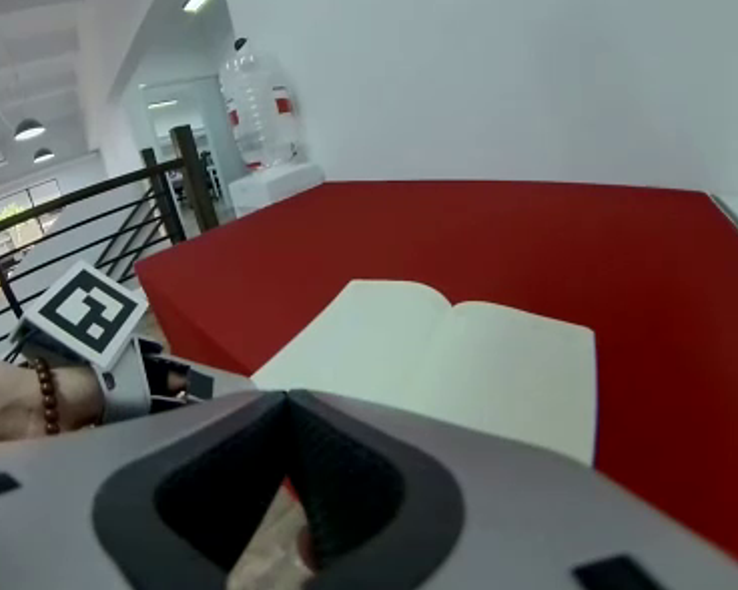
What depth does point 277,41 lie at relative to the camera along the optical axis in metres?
0.92

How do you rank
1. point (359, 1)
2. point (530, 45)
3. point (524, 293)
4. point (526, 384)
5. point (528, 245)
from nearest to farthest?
1. point (526, 384)
2. point (524, 293)
3. point (528, 245)
4. point (530, 45)
5. point (359, 1)

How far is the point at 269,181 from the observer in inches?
39.01

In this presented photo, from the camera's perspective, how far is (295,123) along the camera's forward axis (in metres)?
1.06

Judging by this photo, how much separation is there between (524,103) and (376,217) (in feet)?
1.60

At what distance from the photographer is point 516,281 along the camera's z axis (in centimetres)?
39.9

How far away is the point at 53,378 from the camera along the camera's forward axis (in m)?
0.12

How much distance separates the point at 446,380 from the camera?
10.66 inches

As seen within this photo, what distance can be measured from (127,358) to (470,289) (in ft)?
1.24

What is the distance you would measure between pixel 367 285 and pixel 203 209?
95.49 inches

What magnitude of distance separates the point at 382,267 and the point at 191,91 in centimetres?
571.2

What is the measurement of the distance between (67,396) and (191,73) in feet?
19.61

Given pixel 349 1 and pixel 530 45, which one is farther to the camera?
pixel 349 1

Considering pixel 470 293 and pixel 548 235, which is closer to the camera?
pixel 470 293

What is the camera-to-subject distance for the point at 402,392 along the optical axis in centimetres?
26.6

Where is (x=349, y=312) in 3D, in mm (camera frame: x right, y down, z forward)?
(-23, 21, 378)

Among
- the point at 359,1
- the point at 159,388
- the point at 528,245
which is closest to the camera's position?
the point at 159,388

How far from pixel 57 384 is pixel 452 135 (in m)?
0.97

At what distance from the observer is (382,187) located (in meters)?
0.96

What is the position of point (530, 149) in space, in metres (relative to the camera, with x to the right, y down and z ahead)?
(0.439, -0.354, 0.733)

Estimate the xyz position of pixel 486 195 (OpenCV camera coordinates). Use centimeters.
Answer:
(29.4, -23.1, 72.9)

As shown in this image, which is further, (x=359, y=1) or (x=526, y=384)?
(x=359, y=1)

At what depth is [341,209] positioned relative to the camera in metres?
0.81
